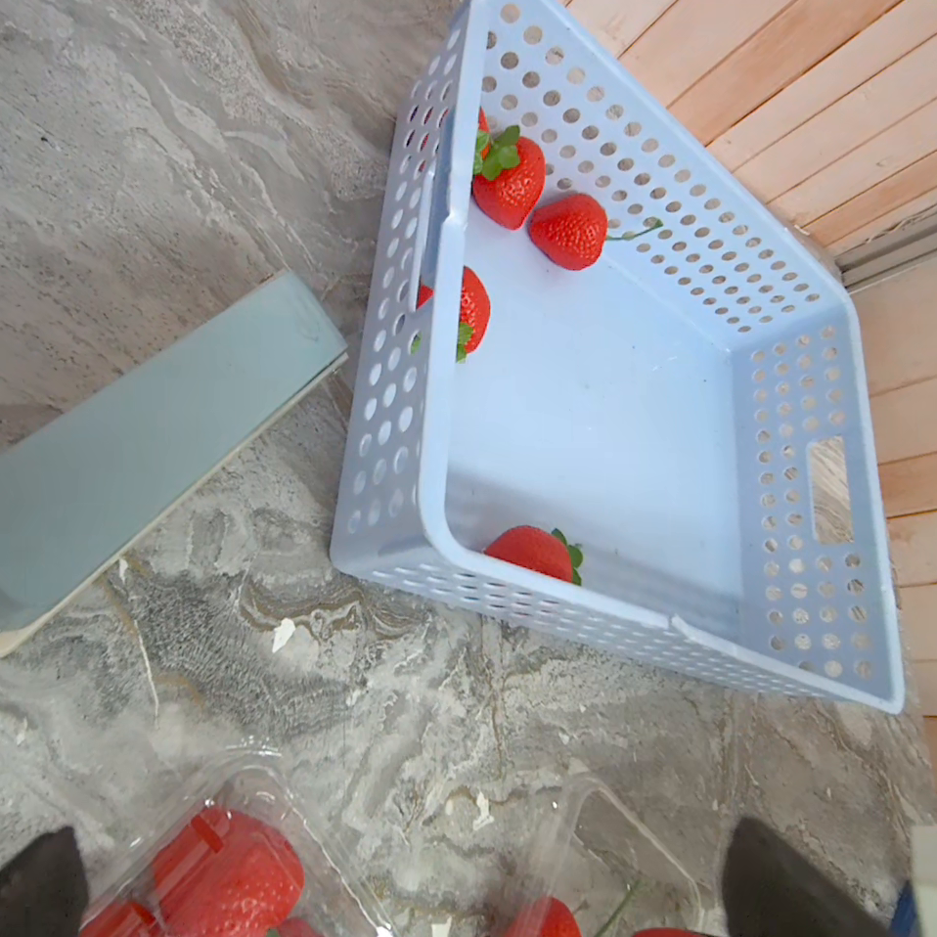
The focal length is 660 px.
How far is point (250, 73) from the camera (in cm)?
29.1
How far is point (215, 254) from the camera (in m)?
0.263
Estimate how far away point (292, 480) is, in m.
0.262
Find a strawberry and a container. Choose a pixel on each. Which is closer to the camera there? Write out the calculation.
Strawberry: pixel (231, 878), depth ≈ 18.7 cm
Container: pixel (654, 419), depth ≈ 41.5 cm
Comparison: 18.7 < 41.5
Closer: strawberry
